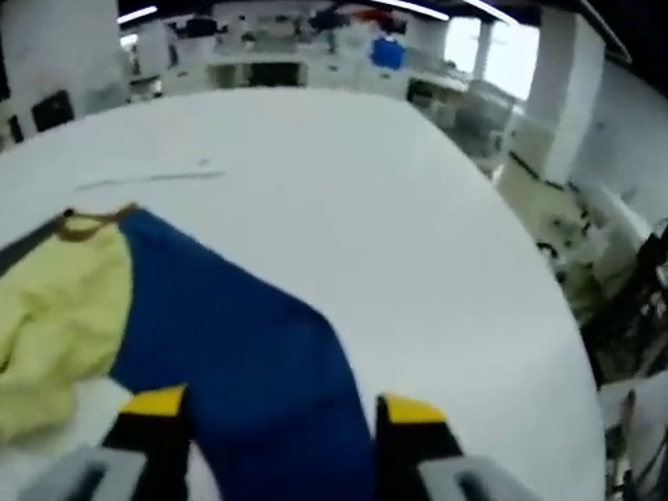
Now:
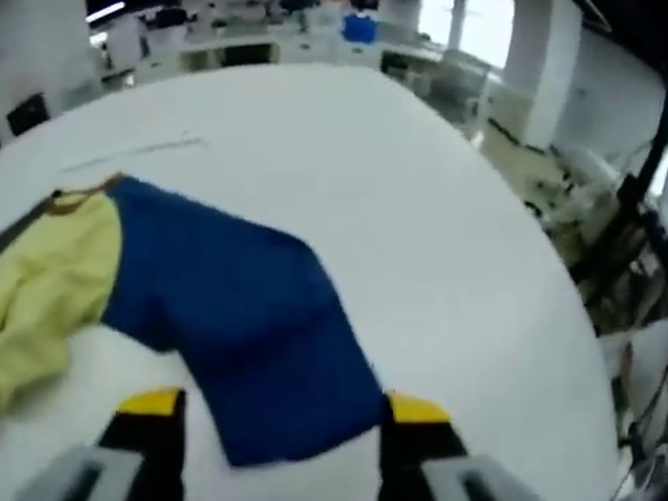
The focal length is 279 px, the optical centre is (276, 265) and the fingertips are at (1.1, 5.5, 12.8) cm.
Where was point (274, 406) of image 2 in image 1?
[282, 489]
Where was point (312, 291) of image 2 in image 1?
[327, 374]
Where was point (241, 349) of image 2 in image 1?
[252, 433]
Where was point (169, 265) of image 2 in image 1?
[181, 327]
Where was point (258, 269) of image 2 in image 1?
[273, 345]
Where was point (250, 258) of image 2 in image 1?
[266, 332]
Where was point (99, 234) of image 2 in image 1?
[109, 275]
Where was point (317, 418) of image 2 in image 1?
[324, 500]
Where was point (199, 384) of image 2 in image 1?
[206, 457]
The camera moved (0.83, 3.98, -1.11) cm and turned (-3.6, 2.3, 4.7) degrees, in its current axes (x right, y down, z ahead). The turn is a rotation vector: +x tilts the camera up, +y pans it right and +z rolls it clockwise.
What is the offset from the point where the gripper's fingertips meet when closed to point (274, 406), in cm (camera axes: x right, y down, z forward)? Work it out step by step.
In image 1: (282, 489)
Lens distortion: too large to triangulate
Estimated depth ≈ 13.5 cm
Right of the camera ≈ -0.1 cm
Down from the camera ≈ 7.5 cm
From the fingertips = (right, down, depth) - fingertips = (-0.1, 7.5, 13.5) - (1.1, 5.5, 12.8) = (-1.2, 2.0, 0.7) cm
Between the fingers? no
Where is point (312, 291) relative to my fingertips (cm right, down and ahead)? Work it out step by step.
In image 1: (327, 374)
Lens distortion: too large to triangulate
Estimated depth ≈ 18.2 cm
Right of the camera = (x - centre x) * depth / focal length = (312 - 276) * 18.2 / 279 = 2.3 cm
Down from the camera = (y - centre y) * depth / focal length = (291 - 265) * 18.2 / 279 = 1.7 cm
From the fingertips = (right, down, depth) - fingertips = (2.3, 1.7, 18.2) - (1.1, 5.5, 12.8) = (1.2, -3.8, 5.4) cm
Between the fingers? no
